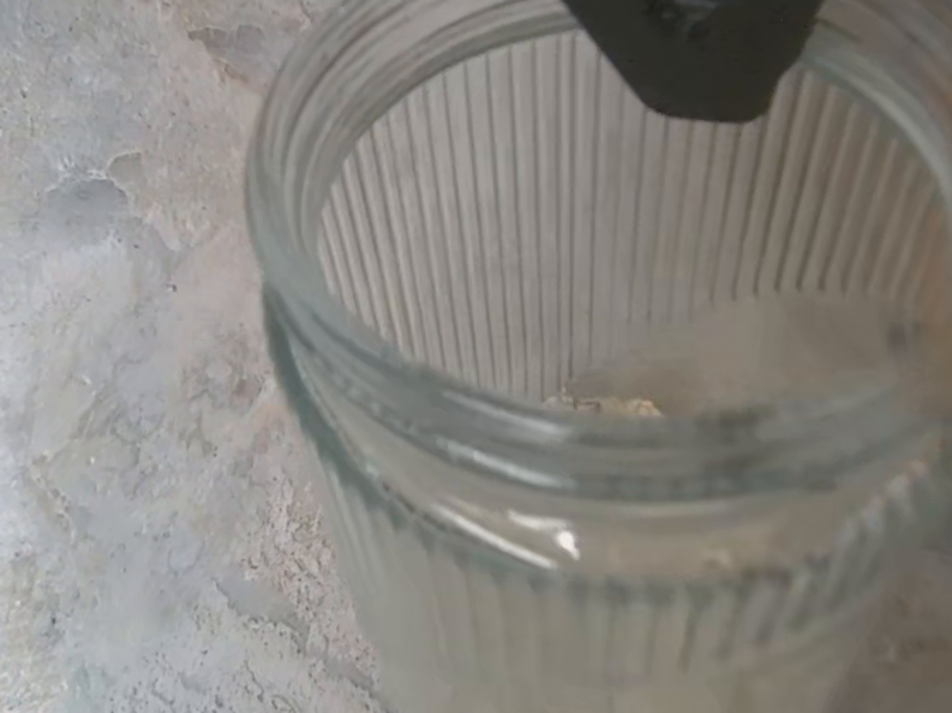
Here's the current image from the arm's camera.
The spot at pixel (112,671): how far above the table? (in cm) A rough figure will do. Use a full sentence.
Measured up from the table, the spot at pixel (112,671) is at 0 cm.
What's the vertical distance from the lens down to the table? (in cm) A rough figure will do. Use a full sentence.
The camera is 24 cm above the table.
